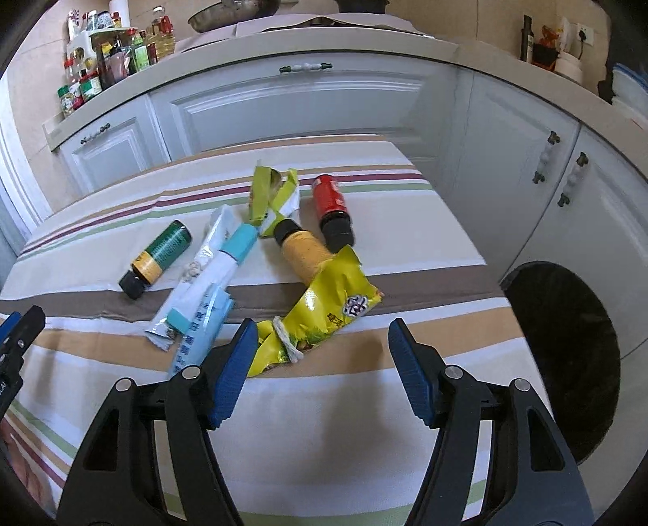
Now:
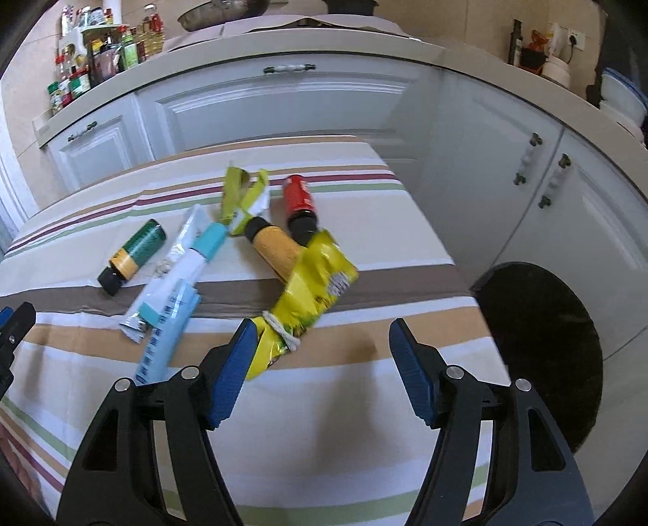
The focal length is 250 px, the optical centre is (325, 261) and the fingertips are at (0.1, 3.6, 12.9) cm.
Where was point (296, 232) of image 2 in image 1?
[330, 234]
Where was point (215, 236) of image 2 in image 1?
[245, 237]
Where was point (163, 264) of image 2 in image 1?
[192, 267]
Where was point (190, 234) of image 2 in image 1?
[218, 235]
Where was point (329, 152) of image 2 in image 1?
[356, 151]
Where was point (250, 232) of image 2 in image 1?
[280, 235]
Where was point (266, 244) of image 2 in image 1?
[294, 250]
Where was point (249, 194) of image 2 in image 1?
[279, 194]
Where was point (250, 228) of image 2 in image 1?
[279, 231]
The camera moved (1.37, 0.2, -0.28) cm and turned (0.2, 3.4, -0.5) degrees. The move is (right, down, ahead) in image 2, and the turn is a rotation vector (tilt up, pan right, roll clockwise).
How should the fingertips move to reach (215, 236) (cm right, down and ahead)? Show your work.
In image 1: (245, 237)
Lens distortion: too large to triangulate
Depth by eye ≈ 16.6 cm
Right of the camera ≈ -7.8 cm
Down from the camera ≈ -1.8 cm
Offset = (right, down, depth) − fingertips = (-7.8, -1.8, 16.6) − (0.1, 3.6, 12.9) = (-7.9, -5.4, 3.7) cm
Between the fingers? no
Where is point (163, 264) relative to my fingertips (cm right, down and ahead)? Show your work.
In image 1: (192, 267)
Lens distortion: too large to triangulate
Depth by eye ≈ 14.3 cm
Right of the camera ≈ -10.9 cm
Down from the camera ≈ 0.2 cm
Offset = (right, down, depth) − fingertips = (-10.9, 0.2, 14.3) − (0.1, 3.6, 12.9) = (-11.0, -3.4, 1.4) cm
Between the fingers? no
